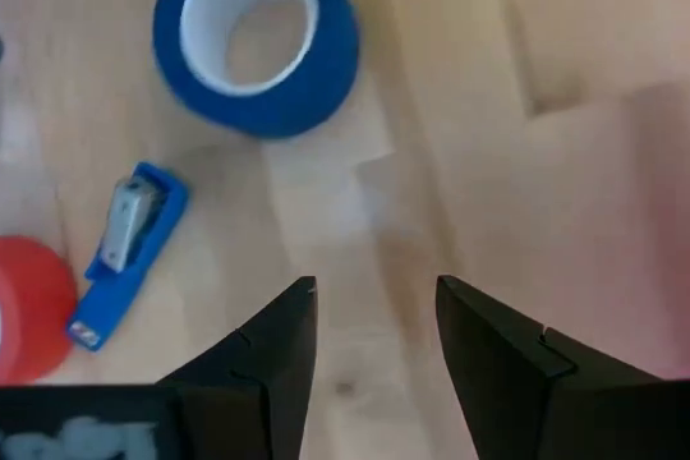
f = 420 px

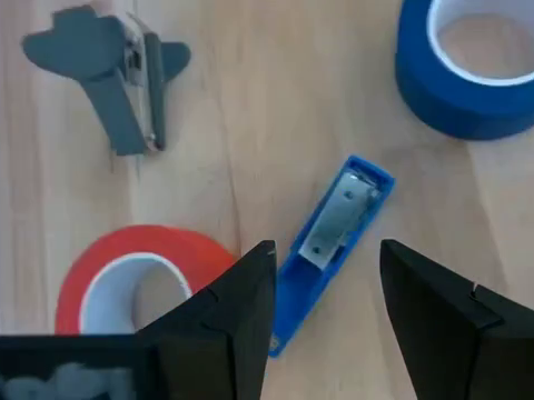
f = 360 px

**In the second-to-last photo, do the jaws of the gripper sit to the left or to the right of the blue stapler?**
right

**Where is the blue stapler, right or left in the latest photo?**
right

